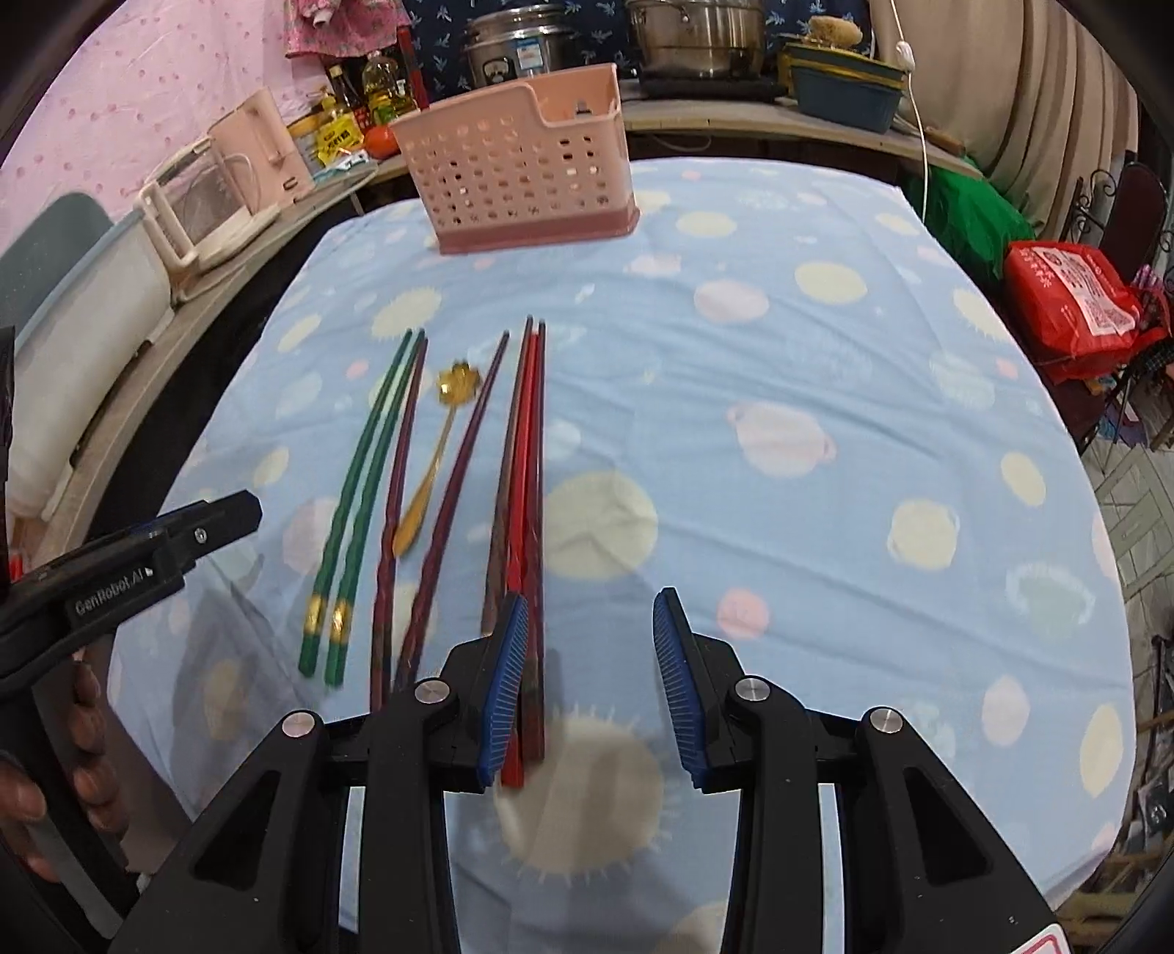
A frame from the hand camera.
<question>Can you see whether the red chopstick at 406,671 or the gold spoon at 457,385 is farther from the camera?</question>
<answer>My answer is the gold spoon.</answer>
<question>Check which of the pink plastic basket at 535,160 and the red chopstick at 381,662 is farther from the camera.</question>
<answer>That would be the pink plastic basket.</answer>
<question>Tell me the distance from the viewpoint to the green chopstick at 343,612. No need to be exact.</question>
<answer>Approximately 18 cm.</answer>
